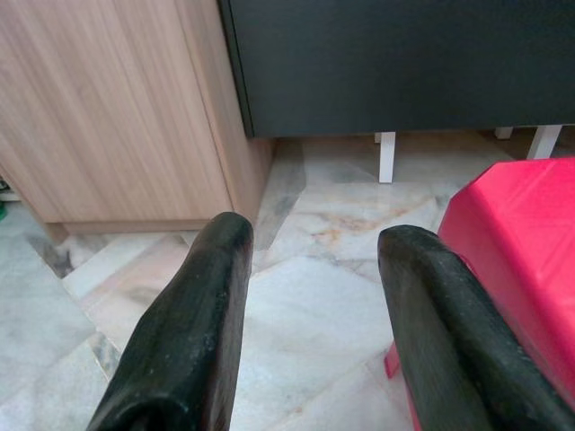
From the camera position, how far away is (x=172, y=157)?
80.6 cm

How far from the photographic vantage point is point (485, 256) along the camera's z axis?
0.30 m

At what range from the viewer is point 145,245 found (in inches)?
39.39

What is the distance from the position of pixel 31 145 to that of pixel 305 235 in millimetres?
688

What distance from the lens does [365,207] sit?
102.6 centimetres

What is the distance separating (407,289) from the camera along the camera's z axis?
0.08 m

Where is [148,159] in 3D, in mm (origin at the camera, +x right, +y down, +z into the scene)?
(-321, -126, 815)

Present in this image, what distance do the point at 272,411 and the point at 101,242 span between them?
69.6 centimetres

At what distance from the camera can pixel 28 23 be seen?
2.125ft

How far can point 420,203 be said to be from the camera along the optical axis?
1.02m

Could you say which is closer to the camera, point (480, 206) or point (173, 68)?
point (480, 206)

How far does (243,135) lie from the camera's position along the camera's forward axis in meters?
0.91

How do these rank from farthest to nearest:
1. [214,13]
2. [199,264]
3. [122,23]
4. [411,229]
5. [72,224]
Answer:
[72,224] > [214,13] > [122,23] > [411,229] > [199,264]

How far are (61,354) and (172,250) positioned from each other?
336mm

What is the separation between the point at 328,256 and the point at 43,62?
2.383 ft

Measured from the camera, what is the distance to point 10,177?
0.90 meters

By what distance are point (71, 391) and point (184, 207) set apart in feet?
1.46

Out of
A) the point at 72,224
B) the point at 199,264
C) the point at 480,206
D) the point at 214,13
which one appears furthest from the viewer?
the point at 72,224

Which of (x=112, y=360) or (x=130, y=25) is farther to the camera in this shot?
(x=112, y=360)

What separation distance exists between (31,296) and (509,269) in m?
1.04

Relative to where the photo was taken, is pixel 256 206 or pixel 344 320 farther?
pixel 256 206

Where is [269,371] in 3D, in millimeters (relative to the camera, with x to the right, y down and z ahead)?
(-41, 300, 689)

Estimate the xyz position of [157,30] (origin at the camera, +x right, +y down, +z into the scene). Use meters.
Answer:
(-0.233, -0.325, 0.628)
